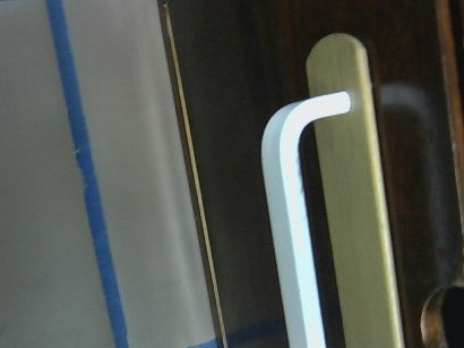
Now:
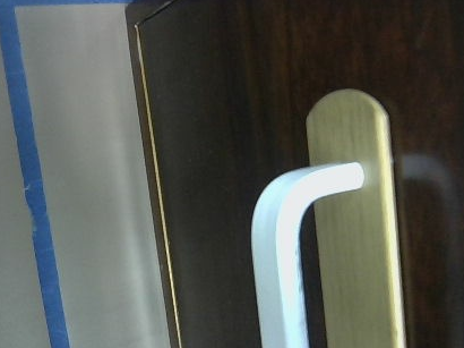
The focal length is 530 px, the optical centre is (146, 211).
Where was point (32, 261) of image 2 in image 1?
[84, 214]
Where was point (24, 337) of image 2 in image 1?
[80, 280]
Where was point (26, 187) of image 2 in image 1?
[76, 150]
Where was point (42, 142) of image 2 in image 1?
[89, 111]
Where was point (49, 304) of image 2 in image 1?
[100, 251]
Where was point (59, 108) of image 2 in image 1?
[102, 81]
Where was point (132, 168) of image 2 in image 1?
[167, 131]
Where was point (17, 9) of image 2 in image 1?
out of view
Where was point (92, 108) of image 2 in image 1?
[130, 80]
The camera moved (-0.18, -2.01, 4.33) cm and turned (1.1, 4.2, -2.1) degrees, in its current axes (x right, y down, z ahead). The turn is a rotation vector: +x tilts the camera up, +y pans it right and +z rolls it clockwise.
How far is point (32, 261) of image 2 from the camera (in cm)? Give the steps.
Same point in image 1: (84, 214)
Lens distortion: small
With the camera's turn undone = (84, 214) rotated by (-1.1, -4.2, 2.1) degrees = (44, 221)
Parallax in y = 221 - 261 = -40 px
Pixels from centre = 221 - 211 = 10 px
Depth = (focal length * move down - pixels from centre * move ahead) / parallax = (530 * (-2.01) - 10 * 4.33) / (-40) = (-1065.3 - 43.3) / (-40) = -1108.6 / (-40) = 27.7 cm
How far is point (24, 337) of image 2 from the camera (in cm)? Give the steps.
Same point in image 1: (80, 280)
Lens distortion: small
With the camera's turn undone = (80, 280) rotated by (-1.1, -4.2, 2.1) degrees = (37, 288)
Parallax in y = 288 - 337 = -49 px
Pixels from centre = 288 - 211 = 77 px
Depth = (focal length * move down - pixels from centre * move ahead) / parallax = (530 * (-2.01) - 77 * 4.33) / (-49) = (-1065.3 - 333.41) / (-49) = -1398.71 / (-49) = 28.5 cm
